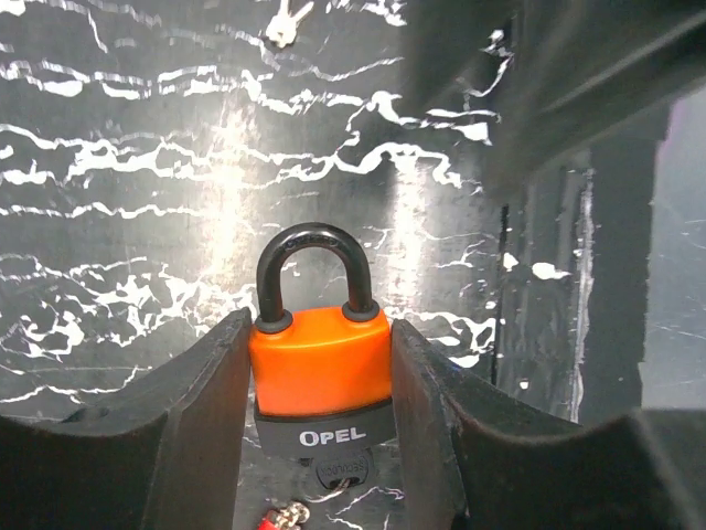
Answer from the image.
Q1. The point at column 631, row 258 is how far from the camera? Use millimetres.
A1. 390

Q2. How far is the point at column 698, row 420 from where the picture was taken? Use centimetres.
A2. 3.5

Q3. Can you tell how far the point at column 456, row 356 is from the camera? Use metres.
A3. 0.370

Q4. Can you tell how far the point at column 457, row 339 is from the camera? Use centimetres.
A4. 37.0

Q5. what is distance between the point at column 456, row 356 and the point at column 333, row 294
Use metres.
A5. 0.105

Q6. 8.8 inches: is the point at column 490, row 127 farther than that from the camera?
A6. Yes

